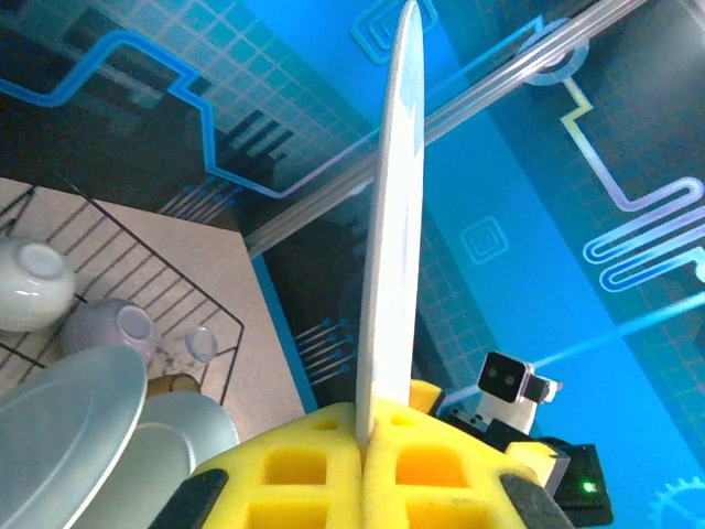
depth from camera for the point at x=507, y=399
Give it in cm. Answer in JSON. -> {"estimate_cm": 40.4}
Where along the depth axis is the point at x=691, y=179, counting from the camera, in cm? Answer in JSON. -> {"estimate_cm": 67.6}
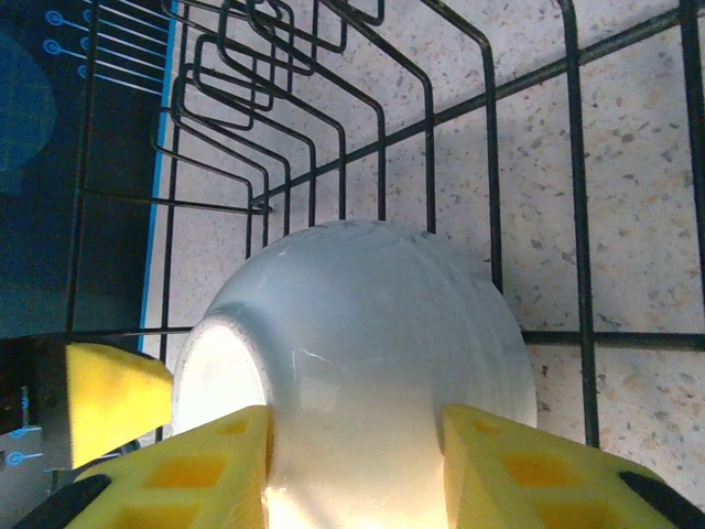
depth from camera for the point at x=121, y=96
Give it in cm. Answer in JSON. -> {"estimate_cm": 60.3}
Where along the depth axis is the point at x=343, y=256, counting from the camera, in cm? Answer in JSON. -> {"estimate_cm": 11.1}
